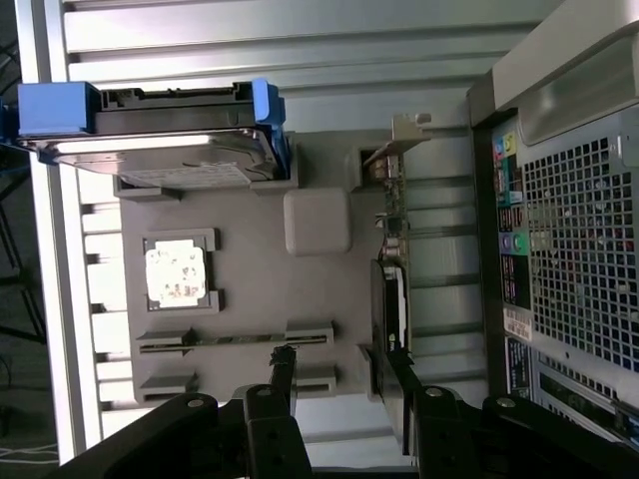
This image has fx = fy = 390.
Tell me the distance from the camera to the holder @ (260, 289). 12.2 in
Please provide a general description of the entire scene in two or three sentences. The photo looks down on a grey fixture that holds several computer parts and rests on a ribbed metal surface. A computer case with a mesh panel and coloured ports stands at the right, and a part with blue ends sits at the upper left. Black gripper fingers extend into view from the bottom edge.
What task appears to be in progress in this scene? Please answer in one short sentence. A robot gripper appears to be handling computer components that are set out in a fixture.
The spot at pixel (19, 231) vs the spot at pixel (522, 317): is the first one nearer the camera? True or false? false
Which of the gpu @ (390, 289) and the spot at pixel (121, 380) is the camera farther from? the spot at pixel (121, 380)
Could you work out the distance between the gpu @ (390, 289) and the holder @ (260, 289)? 4.6 in
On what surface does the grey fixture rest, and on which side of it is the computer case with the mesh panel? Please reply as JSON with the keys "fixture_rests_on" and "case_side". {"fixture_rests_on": "ribbed metal surface", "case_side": "right"}
